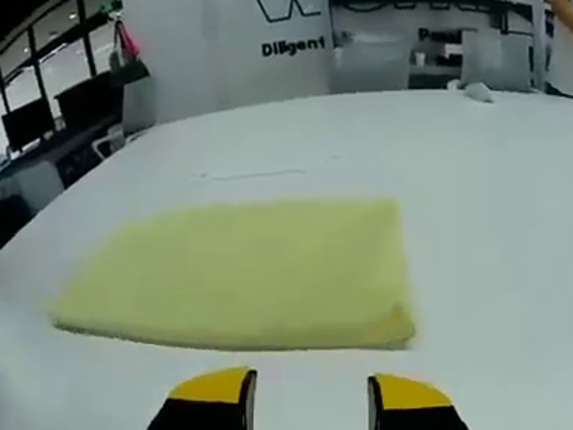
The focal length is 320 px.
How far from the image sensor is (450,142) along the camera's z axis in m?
0.51

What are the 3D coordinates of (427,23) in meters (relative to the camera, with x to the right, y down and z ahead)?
(1.123, -1.579, 2.132)

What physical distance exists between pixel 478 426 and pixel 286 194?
14.05 inches

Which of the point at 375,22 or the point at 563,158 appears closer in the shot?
the point at 563,158

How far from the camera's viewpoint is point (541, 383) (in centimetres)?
14.4

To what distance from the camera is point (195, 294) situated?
288mm

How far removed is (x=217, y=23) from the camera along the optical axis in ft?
7.59

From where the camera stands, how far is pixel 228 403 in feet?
0.26

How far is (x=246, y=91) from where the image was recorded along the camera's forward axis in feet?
8.52

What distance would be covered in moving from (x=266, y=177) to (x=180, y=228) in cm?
16.5

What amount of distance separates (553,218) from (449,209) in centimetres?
13.5

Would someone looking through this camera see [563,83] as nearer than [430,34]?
Yes

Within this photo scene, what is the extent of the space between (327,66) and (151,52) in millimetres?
1484

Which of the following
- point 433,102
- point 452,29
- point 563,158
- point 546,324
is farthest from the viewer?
point 452,29

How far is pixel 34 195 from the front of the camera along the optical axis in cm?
184.5

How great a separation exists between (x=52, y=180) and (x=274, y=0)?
84.35 inches

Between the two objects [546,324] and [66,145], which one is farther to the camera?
[66,145]

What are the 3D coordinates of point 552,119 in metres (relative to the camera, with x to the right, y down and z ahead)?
(0.665, -0.253, 0.590)

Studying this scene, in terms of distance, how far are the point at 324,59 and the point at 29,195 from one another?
8.311 ft

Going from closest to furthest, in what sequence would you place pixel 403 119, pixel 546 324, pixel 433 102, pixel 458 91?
pixel 546 324, pixel 403 119, pixel 433 102, pixel 458 91

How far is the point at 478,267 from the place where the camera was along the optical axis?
253 mm

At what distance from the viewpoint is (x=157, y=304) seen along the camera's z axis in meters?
0.28

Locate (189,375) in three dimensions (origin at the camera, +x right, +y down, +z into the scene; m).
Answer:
(-0.074, 0.119, 0.214)
